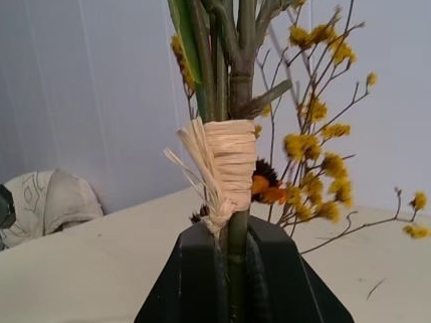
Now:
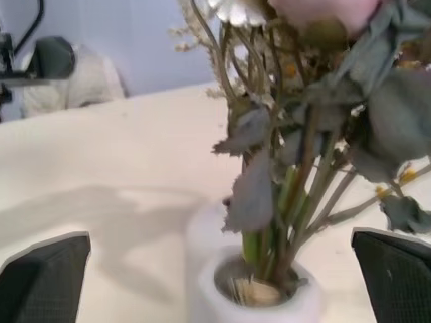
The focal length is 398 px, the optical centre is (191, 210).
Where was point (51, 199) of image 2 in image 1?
out of view
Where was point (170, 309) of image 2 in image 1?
out of view
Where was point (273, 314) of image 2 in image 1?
out of view
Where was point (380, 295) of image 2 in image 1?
on the gripper
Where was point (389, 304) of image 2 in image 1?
on the gripper
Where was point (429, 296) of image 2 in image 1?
on the gripper
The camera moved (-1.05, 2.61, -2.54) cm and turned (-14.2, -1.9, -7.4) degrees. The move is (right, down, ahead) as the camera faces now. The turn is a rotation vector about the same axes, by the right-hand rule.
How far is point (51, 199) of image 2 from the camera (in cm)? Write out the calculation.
Same point in image 1: out of view, so can't triangulate
Depth ≈ 46.9 cm
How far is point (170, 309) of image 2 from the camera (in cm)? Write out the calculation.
Same point in image 1: out of view, so can't triangulate
Depth ≈ 32.9 cm
